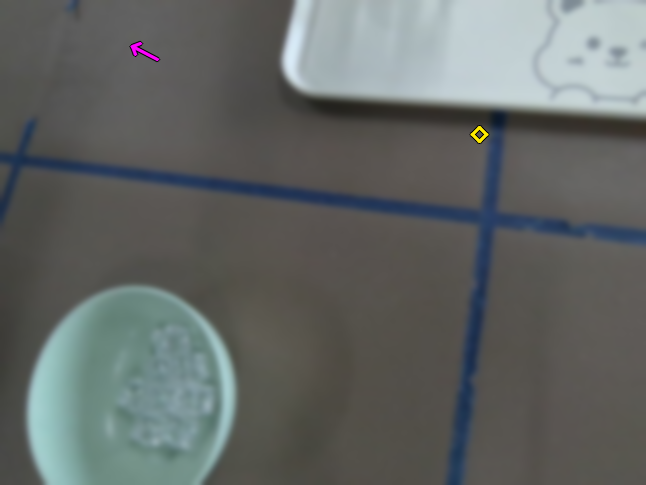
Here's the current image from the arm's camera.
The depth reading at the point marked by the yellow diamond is 32.3 cm.
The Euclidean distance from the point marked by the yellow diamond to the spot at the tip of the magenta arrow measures 31.0 cm.
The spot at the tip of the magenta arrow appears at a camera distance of 41.6 cm.
